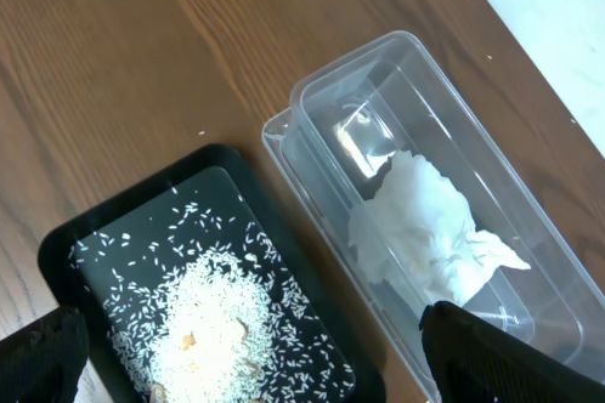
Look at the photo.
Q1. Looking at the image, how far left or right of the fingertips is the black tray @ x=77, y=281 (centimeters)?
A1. Left 15.4 cm.

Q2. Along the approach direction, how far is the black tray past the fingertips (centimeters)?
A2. 20.3 cm.

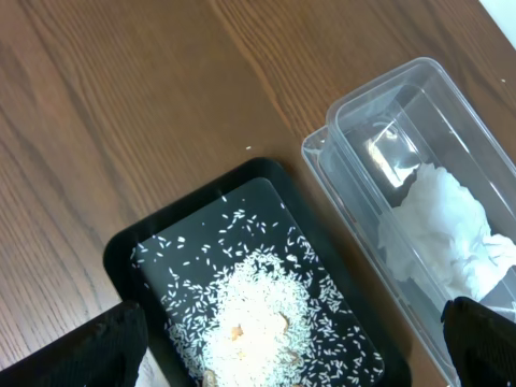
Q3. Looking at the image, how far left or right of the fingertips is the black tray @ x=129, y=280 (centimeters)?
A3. Left 16.0 cm.

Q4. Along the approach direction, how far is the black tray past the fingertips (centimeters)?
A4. 19.8 cm.

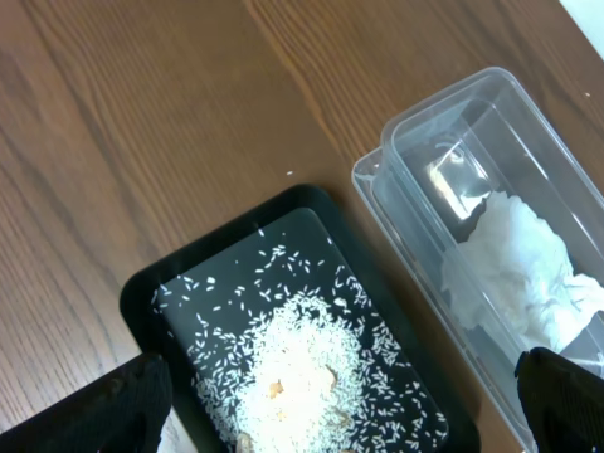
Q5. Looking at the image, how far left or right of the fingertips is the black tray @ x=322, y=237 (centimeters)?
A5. Left 1.8 cm.

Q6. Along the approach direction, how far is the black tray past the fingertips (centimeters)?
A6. 27.4 cm.

